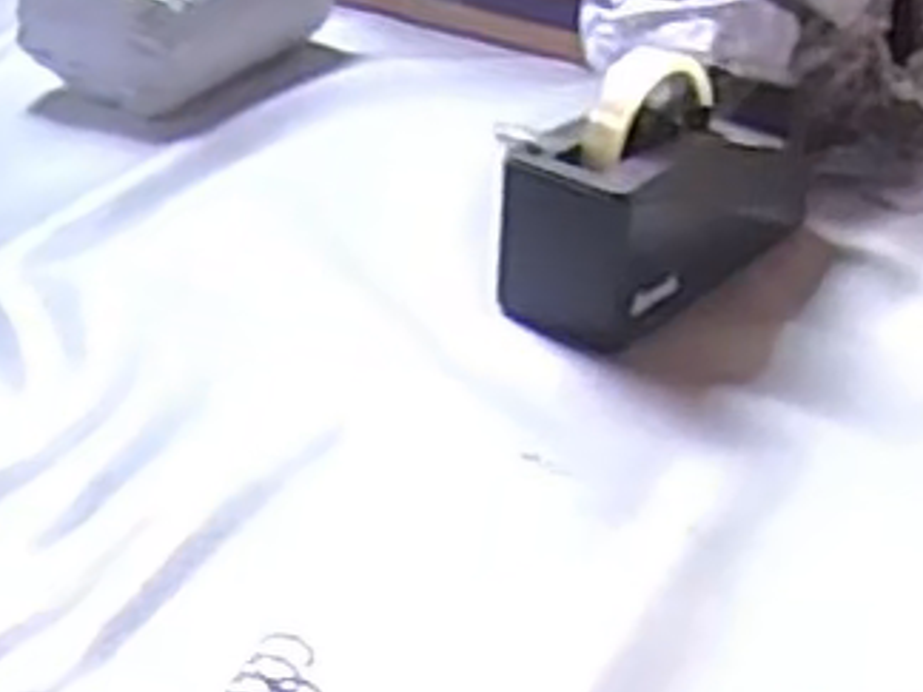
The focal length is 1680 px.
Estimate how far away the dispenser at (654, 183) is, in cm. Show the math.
Edges: (508, 318), (780, 139)
Physical size ≈ 17.3 cm
Size in pixels = sqrt((780 - 508)^2 + (318 - 139)^2) = 326 px
Depth = focal length * physical size / size in pixels = 1680 * 17.3 / 326 = 89.2 cm
